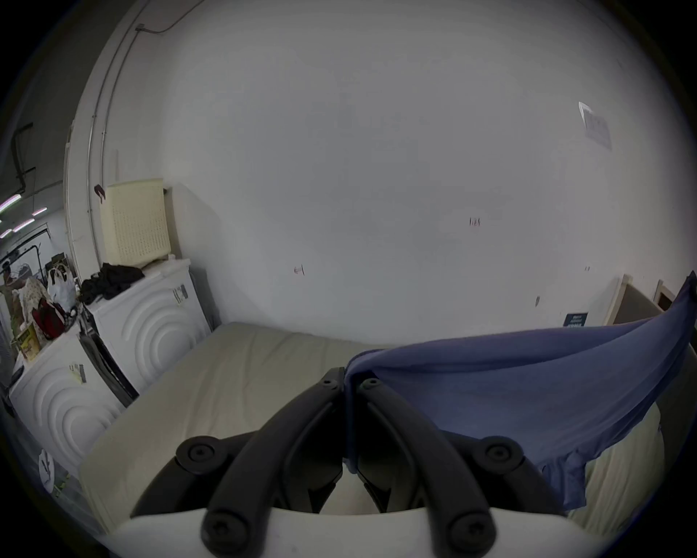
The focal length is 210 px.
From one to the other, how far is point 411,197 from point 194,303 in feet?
3.648

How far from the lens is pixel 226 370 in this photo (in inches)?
24.46

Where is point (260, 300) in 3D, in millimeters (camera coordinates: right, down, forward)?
(-426, 101, 942)

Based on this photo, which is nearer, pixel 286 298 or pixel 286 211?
pixel 286 211

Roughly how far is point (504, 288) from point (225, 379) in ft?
3.442

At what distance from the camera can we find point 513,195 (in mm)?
505

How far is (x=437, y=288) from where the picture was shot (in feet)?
2.281

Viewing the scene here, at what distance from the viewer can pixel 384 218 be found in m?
0.659

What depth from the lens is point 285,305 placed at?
2.977 feet

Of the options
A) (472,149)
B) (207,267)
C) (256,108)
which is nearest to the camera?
(472,149)

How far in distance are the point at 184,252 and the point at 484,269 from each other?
5.021ft

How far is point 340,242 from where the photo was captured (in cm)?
72.9

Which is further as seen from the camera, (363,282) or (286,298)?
(286,298)

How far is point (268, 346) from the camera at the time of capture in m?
0.764

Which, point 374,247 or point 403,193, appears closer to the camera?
point 403,193

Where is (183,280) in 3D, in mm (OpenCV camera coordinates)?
(-820, 6, 813)

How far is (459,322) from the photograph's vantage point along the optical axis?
0.715 m

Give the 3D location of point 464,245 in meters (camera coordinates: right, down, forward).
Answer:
(0.387, -0.115, 0.617)

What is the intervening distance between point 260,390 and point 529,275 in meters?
1.019

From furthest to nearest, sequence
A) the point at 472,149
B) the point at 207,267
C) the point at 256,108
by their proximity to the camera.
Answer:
the point at 207,267, the point at 256,108, the point at 472,149

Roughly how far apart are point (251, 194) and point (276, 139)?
0.248 metres

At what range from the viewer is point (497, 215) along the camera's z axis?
0.547 metres

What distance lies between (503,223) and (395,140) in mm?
450
